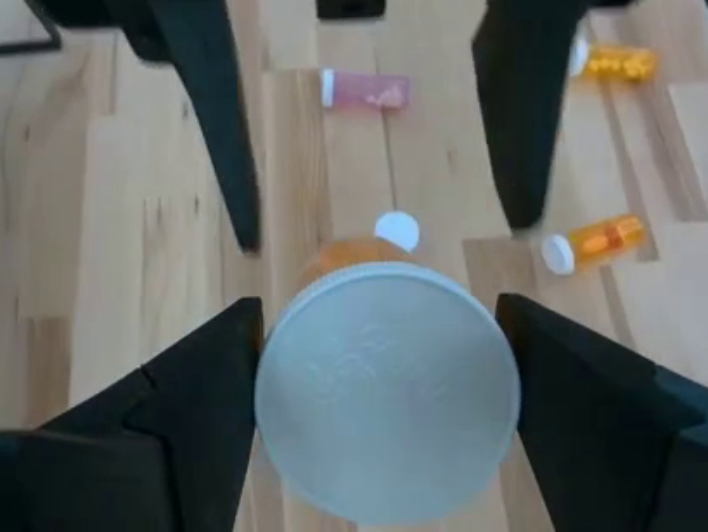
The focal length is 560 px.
Q1. If this photo were flipped top to bottom, which half would the white cap located at [556, 252] appear in, right or left? Return JSON.
A1. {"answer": "right"}

Q2. To get the white cap located at [556, 252] closer to the gripper, should someone slide it left or right in the camera image? Return JSON.
A2. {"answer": "left"}

